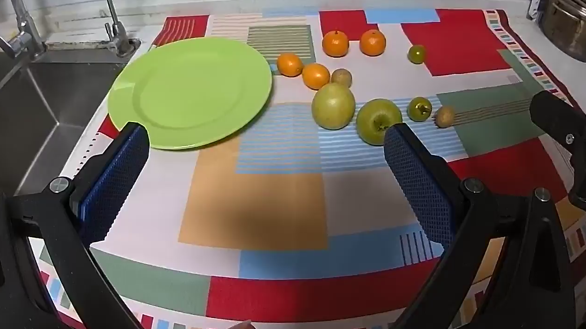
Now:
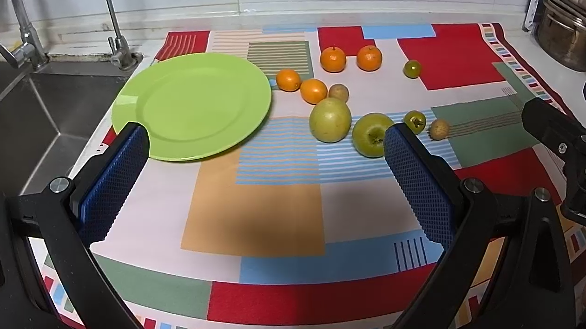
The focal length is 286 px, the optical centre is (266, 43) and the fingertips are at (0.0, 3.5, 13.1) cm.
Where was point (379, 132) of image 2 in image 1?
[383, 119]
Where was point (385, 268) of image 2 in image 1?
[389, 262]
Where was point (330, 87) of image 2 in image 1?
[333, 72]
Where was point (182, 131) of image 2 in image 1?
[179, 118]
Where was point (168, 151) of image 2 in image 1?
[166, 139]
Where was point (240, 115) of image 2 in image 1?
[239, 101]
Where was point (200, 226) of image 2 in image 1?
[197, 218]
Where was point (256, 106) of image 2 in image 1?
[256, 92]
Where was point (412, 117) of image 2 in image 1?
[417, 104]
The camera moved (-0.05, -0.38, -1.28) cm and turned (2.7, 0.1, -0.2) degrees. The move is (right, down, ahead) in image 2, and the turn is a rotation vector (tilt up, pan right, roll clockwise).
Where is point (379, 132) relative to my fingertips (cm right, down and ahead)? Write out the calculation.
Match in image 1: (383, 119)
Lens distortion: too large to triangulate
Estimated depth ≈ 27.0 cm
Right of the camera ≈ 11.7 cm
Down from the camera ≈ 9.2 cm
Offset = (right, down, depth) − fingertips = (11.7, 9.2, 27.0) − (0.0, 3.5, 13.1) = (11.7, 5.7, 13.9) cm
Would closing now pinch that exact spot? no
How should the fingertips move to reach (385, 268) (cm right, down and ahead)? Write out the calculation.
Match in image 1: (389, 262)
Lens distortion: too large to triangulate
Estimated depth ≈ 17.1 cm
Right of the camera ≈ 10.1 cm
Down from the camera ≈ 19.2 cm
Offset = (right, down, depth) − fingertips = (10.1, 19.2, 17.1) − (0.0, 3.5, 13.1) = (10.1, 15.7, 4.0) cm
Would closing now pinch that exact spot? no
